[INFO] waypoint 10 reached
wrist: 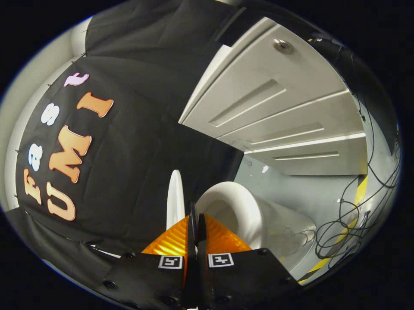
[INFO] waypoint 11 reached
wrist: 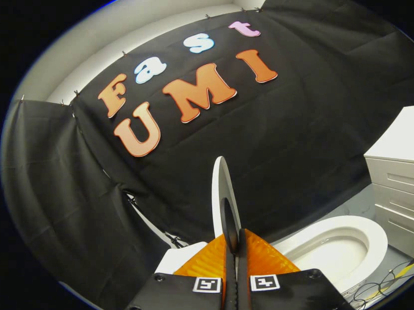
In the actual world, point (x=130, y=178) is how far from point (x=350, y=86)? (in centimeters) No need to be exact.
179
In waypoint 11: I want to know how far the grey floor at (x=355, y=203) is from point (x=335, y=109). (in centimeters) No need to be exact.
81
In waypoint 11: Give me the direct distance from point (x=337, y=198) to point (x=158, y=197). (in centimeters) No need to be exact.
134
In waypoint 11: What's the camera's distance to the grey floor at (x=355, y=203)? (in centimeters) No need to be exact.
76
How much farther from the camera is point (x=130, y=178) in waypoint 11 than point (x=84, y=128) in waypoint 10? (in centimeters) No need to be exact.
40
